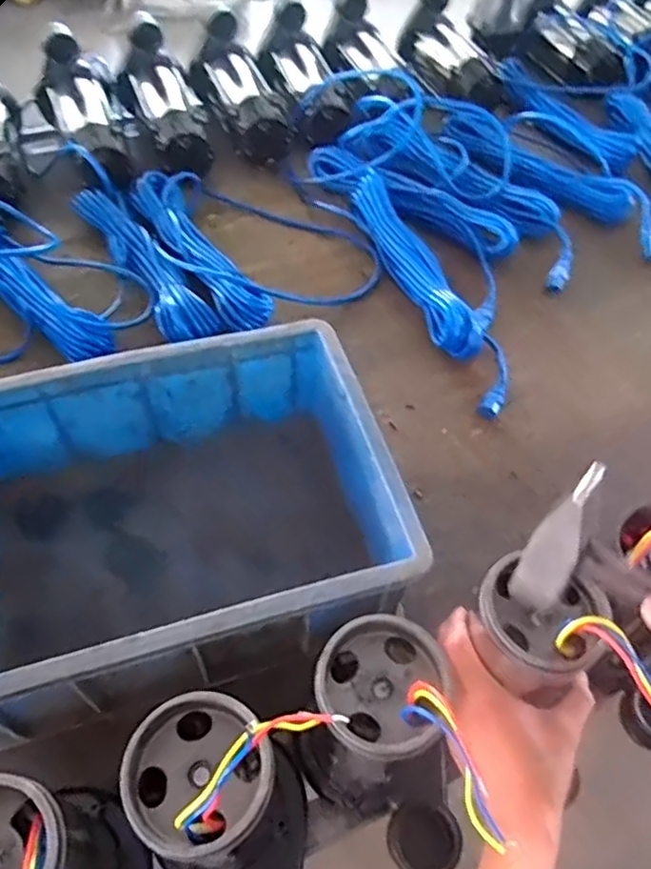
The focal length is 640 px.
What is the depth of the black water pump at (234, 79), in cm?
108.6
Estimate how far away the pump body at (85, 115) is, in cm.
101.6
